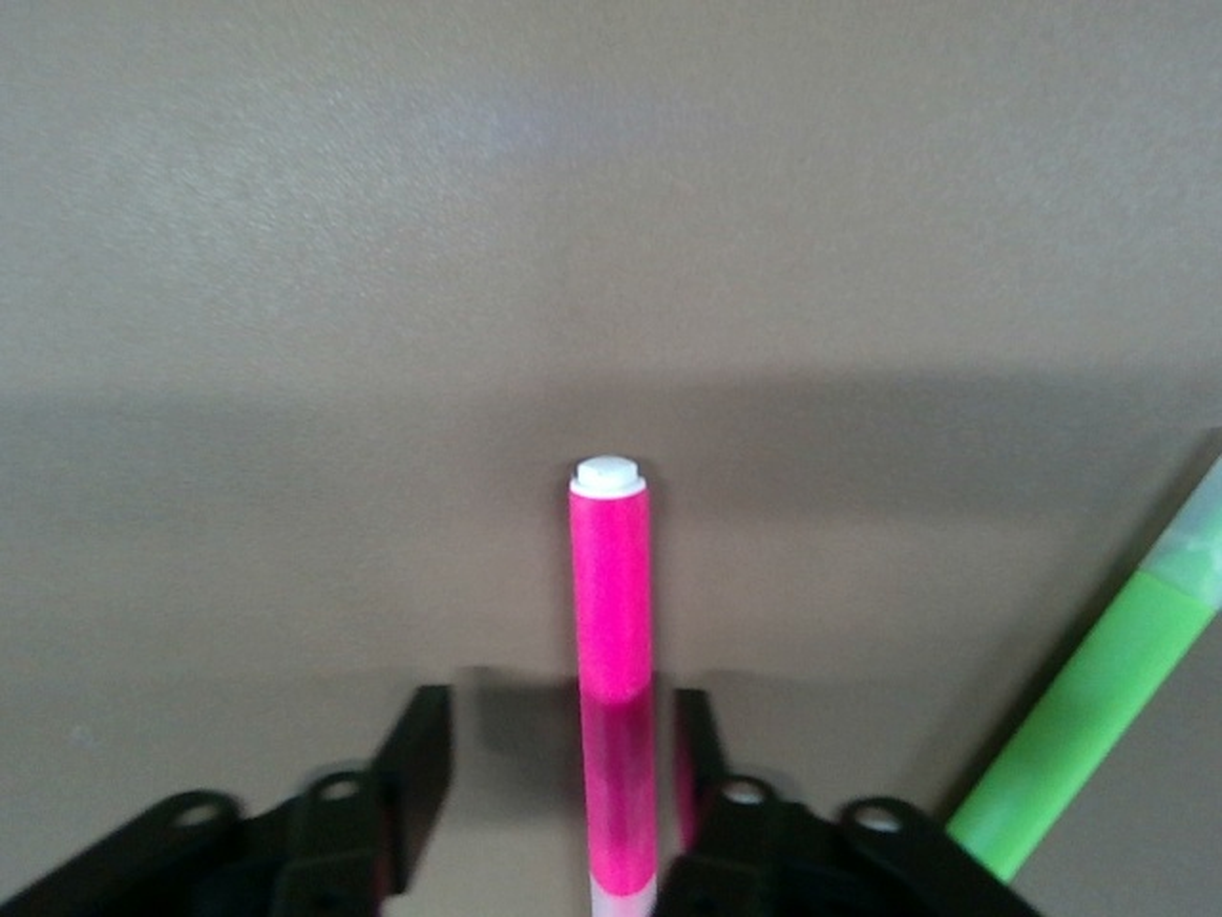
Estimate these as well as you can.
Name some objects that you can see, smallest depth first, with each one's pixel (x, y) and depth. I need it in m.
- pink marker: [608, 497], 0.141 m
- green marker: [1175, 591], 0.147 m

